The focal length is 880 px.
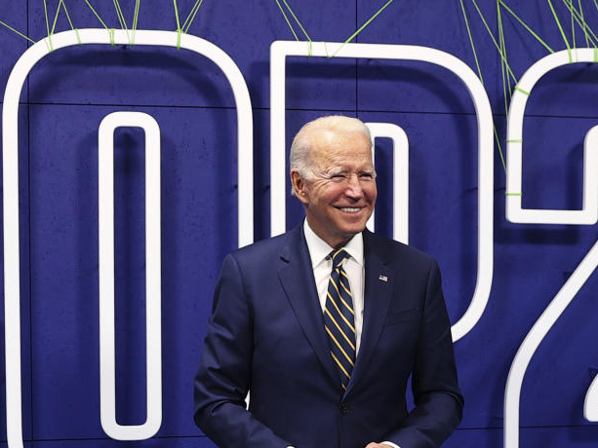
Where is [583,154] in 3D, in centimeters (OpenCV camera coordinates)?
(91, -22, 279)

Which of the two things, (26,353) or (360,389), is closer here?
(360,389)

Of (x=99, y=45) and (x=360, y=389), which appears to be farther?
(x=99, y=45)

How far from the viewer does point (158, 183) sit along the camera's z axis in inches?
101

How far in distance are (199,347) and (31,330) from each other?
0.50m

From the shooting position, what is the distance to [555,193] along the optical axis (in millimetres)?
2823

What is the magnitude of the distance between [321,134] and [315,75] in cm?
88

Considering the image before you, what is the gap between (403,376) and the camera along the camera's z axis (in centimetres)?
194

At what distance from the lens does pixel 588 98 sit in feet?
9.38

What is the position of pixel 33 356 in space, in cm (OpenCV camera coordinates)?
(-80, 40, 263)

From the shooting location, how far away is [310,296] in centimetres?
188

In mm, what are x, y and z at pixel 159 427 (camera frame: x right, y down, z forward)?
(-407, 594, 2537)

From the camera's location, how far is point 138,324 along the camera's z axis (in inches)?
105

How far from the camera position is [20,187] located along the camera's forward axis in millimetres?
2632

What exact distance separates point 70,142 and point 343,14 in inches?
36.7

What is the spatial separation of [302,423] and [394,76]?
131cm

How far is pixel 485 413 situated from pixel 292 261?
1.18 meters

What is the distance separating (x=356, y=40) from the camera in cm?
279

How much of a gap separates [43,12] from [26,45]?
0.36 ft

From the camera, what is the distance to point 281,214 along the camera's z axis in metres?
2.56

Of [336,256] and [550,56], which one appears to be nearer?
[336,256]
